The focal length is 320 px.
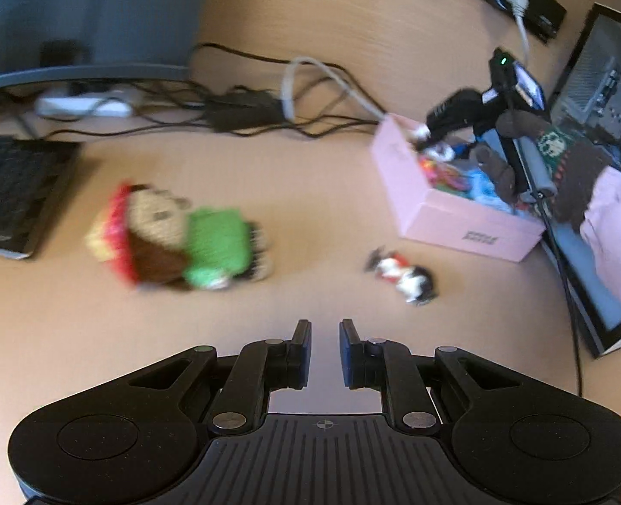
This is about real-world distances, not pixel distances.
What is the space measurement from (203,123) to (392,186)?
0.860ft

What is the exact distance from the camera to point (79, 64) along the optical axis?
0.792ft

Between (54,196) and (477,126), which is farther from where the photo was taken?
(477,126)

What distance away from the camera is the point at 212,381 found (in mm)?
84

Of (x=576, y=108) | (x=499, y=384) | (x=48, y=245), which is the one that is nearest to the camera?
(x=499, y=384)

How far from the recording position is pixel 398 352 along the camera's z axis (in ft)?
0.300

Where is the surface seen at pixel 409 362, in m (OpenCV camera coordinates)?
(0.028, 0.031, 0.085)

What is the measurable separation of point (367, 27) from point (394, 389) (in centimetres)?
47.4

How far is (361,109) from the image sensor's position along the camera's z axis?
1.568ft

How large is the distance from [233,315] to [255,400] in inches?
6.67

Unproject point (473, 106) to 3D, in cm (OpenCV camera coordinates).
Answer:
(18.0, -16.3, 30.3)

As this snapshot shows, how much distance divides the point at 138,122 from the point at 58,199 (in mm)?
170

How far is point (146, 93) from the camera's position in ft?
1.270

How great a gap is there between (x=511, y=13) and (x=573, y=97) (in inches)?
7.06

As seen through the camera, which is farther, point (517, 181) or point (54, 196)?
point (517, 181)

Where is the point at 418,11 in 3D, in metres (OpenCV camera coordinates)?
(0.154, -0.353, 0.359)

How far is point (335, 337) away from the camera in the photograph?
0.241 metres

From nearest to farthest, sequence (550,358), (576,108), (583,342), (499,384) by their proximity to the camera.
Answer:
(499,384)
(550,358)
(583,342)
(576,108)

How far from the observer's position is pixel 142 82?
1.238 ft

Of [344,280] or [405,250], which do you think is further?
[405,250]

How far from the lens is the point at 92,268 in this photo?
0.218m

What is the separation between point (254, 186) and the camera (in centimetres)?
33.8

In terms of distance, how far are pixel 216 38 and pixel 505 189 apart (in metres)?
0.418
